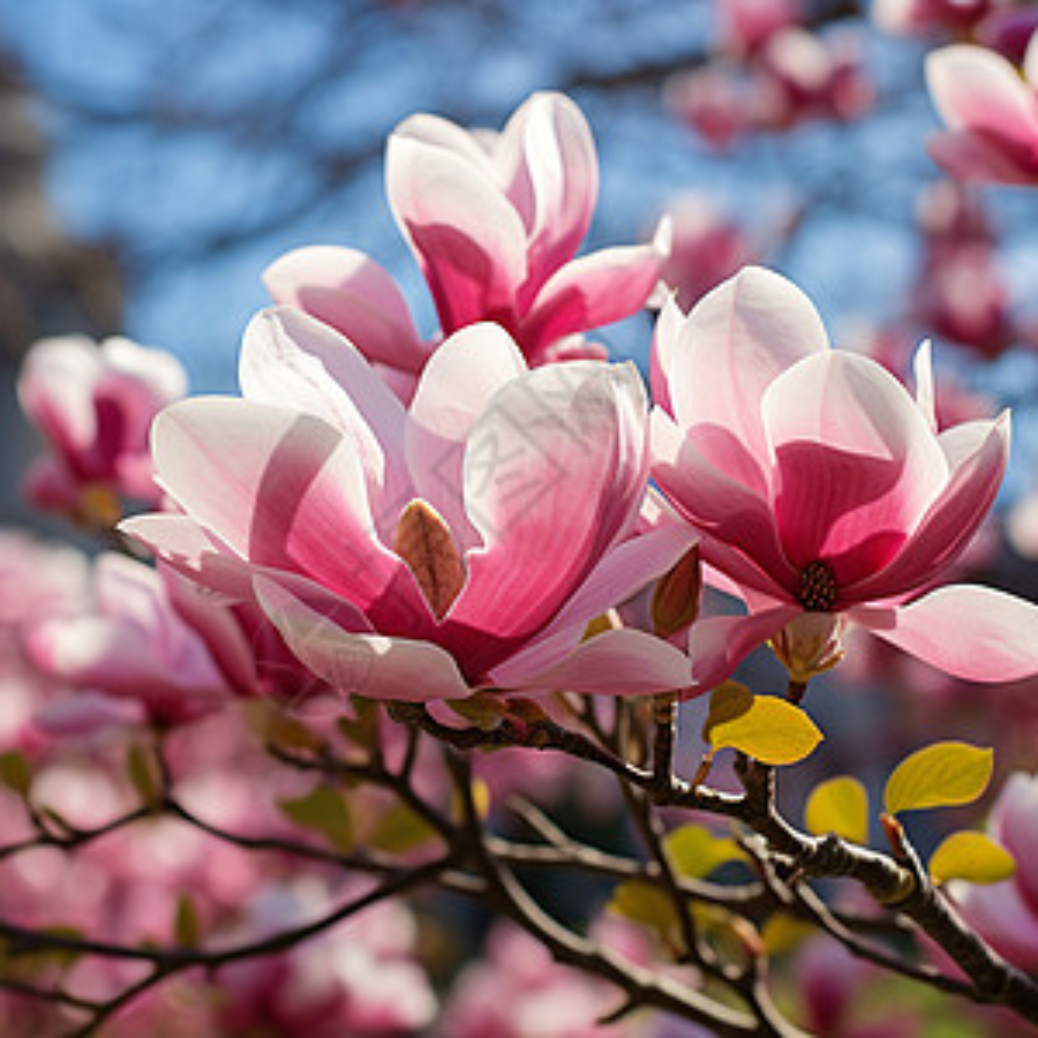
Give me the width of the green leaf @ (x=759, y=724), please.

1.7 centimeters

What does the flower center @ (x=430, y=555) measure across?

1.4 centimeters

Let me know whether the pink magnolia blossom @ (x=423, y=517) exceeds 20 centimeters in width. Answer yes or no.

no

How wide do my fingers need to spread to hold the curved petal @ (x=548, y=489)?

4.7 centimeters

